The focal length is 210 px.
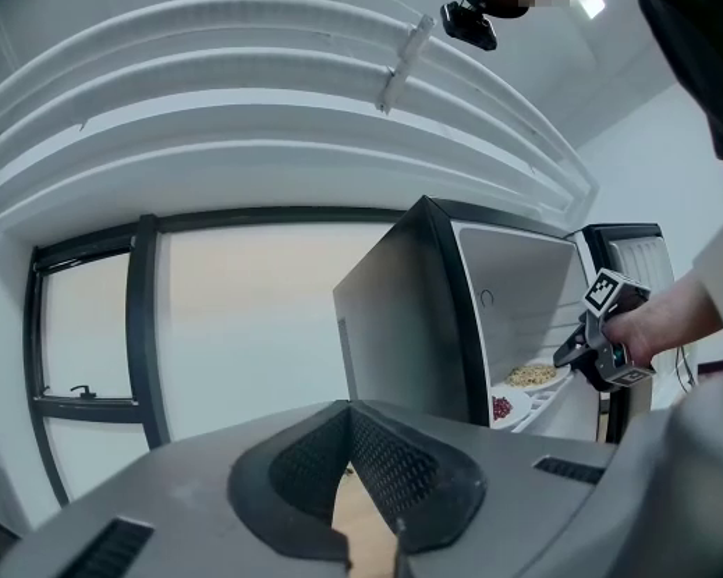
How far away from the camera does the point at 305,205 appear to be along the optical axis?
3.364 ft

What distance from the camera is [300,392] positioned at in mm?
816

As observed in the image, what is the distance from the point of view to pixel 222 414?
68.4cm

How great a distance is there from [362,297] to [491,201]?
4.747 feet

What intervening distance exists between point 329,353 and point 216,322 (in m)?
0.519

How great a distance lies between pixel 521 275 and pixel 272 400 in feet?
3.142

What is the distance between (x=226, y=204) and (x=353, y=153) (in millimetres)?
640

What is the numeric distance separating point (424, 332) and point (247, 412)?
0.891 meters

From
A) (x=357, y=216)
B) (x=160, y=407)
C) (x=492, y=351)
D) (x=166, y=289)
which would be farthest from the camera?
(x=357, y=216)

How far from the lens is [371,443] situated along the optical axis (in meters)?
0.086

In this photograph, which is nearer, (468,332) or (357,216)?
(468,332)

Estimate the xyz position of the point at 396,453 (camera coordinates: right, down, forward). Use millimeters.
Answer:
(15, 66, 72)

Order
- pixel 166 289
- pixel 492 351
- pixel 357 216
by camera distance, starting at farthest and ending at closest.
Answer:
pixel 357 216 > pixel 166 289 > pixel 492 351

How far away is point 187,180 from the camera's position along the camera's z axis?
0.647 m

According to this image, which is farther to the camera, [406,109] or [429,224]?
[406,109]

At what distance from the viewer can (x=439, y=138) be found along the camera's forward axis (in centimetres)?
98.4

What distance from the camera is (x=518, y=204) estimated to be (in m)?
1.367

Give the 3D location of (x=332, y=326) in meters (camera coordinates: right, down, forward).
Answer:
(-0.132, 0.172, 0.941)

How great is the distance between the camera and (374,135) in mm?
904

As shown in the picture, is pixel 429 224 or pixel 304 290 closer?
pixel 429 224

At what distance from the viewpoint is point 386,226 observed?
120.8 centimetres

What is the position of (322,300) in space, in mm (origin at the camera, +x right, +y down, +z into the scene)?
(-180, 51, 960)

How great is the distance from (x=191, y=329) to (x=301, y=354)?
0.504m
